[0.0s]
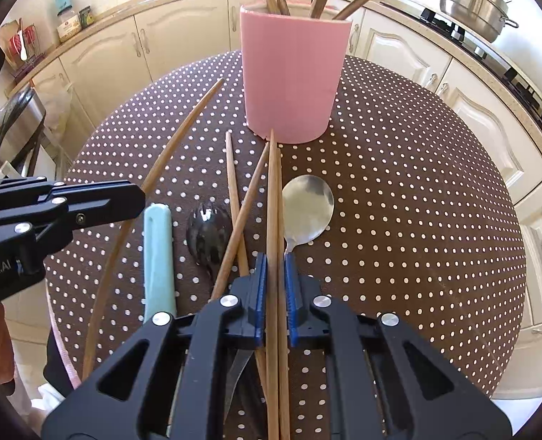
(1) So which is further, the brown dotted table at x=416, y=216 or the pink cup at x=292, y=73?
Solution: the brown dotted table
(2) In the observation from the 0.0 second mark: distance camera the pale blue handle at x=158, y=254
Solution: 0.125 m
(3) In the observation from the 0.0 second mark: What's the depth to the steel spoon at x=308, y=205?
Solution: 0.139 m
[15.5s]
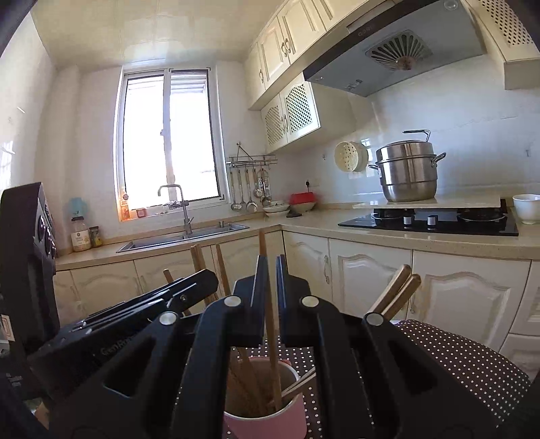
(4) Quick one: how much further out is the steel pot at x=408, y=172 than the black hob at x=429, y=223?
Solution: 0.145 m
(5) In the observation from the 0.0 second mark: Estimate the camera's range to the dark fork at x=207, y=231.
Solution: 0.138 m
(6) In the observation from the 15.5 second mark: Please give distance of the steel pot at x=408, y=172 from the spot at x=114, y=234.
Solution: 1.829 m
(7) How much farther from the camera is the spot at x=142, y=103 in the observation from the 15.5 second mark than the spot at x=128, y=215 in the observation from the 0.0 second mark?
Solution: 1.317 m
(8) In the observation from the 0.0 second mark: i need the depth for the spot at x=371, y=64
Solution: 0.263 m
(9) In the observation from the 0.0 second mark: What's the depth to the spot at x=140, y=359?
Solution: 0.050 m
